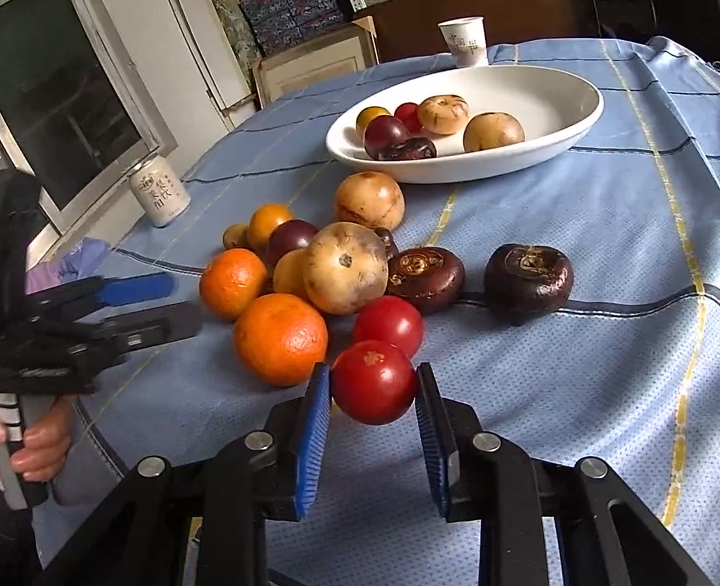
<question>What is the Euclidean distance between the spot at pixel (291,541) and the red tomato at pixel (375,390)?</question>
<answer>about 2.7 inches</answer>
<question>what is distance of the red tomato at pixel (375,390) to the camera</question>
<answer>about 4.4 inches</answer>
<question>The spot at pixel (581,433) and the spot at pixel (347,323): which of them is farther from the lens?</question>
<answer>the spot at pixel (347,323)</answer>
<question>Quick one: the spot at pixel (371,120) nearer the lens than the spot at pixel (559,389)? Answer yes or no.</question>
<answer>no</answer>
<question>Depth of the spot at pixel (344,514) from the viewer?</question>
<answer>about 4.5 inches</answer>
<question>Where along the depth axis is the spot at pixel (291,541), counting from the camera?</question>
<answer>about 4.4 inches</answer>
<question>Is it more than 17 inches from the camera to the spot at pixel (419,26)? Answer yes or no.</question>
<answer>yes</answer>
